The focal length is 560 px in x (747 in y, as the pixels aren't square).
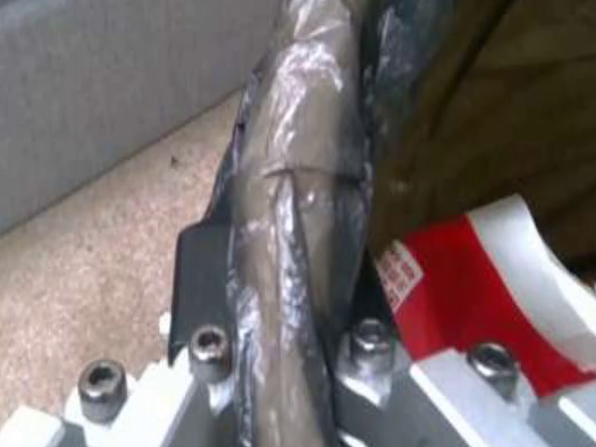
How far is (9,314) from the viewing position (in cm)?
47.7

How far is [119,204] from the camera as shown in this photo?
0.556 m

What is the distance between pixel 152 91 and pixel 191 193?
0.090 meters

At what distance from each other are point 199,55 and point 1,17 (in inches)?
8.44

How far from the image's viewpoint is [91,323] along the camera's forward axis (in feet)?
1.604

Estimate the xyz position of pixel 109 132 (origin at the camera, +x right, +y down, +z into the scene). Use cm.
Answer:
(-19.0, -6.9, 53.7)

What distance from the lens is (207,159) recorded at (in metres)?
0.599

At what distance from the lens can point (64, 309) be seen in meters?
0.489

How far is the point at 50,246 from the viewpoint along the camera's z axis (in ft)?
1.698

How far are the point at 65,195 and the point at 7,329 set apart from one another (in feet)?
0.399

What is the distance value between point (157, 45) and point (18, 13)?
0.142 meters

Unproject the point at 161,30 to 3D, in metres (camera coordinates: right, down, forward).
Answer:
(-0.130, -0.140, 0.513)

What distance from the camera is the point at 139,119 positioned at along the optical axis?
0.557 m

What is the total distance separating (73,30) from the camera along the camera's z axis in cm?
44.4

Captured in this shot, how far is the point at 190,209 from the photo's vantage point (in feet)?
1.856

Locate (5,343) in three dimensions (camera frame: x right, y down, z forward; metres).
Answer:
(-0.261, 0.081, 0.464)
